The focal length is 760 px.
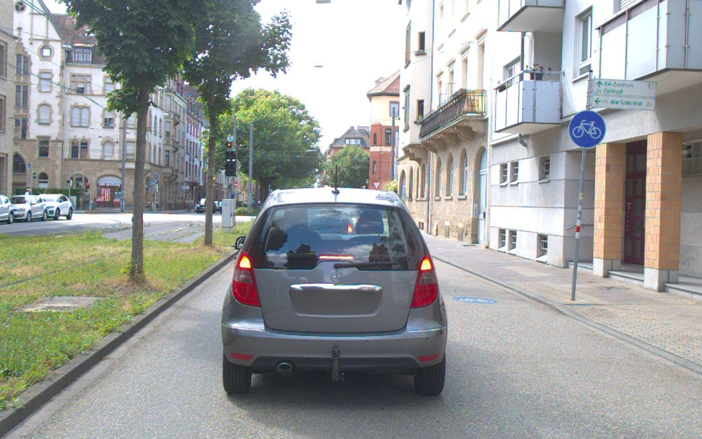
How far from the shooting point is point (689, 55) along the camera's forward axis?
38.0 feet

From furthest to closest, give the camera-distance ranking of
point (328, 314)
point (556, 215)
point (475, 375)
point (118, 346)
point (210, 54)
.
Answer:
point (210, 54)
point (556, 215)
point (118, 346)
point (475, 375)
point (328, 314)

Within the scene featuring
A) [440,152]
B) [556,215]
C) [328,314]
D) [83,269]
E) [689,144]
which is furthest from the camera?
[440,152]

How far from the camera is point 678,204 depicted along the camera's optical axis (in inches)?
552

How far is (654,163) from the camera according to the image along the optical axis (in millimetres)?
14343

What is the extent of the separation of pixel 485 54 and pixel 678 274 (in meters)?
15.5

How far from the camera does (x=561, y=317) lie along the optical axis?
11.0m

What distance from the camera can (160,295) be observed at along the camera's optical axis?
36.4 feet

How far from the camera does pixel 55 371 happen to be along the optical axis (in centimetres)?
611

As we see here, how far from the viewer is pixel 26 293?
11223 millimetres

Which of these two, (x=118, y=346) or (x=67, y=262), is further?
(x=67, y=262)

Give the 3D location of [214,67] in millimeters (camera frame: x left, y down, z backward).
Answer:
(3658, -3855, -20013)

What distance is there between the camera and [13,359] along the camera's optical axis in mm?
6177

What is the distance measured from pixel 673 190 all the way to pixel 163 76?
9287 mm

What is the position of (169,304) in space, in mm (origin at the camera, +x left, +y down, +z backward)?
(2585, 1148, -10716)

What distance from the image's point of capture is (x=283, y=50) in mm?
20762

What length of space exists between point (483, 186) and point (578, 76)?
1059cm

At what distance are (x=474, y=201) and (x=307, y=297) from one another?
24.7 metres

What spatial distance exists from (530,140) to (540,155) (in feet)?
3.57

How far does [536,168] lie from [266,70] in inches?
318

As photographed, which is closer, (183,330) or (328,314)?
(328,314)

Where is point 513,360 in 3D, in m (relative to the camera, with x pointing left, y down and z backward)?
(-1.63, 1.35, -7.65)

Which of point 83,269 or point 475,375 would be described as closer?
point 475,375
